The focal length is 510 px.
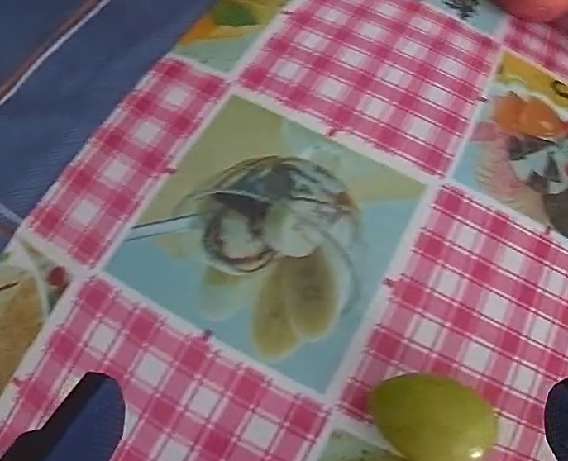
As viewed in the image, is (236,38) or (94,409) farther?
(236,38)

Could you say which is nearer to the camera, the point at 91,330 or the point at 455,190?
the point at 91,330

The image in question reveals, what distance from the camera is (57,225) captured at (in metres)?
0.23

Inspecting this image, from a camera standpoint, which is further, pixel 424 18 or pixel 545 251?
pixel 424 18

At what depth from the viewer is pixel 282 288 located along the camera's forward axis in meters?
0.22

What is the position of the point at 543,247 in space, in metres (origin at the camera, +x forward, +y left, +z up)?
(0.230, -0.129, -0.009)

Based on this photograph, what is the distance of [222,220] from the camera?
23.3 cm

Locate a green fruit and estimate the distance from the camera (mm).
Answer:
(434,424), 166 mm

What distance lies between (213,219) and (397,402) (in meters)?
0.12

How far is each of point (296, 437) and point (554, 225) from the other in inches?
6.50

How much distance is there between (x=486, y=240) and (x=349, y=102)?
10.1 centimetres

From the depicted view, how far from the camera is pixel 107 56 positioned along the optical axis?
274 millimetres

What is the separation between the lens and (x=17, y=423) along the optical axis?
188 millimetres

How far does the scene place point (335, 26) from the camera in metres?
0.28

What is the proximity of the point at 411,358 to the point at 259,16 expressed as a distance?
21.2 cm

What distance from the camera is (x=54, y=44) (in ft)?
0.91

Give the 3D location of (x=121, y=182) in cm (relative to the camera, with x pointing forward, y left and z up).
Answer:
(23.9, 7.9, 2.3)

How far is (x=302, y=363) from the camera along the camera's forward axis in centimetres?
20.7
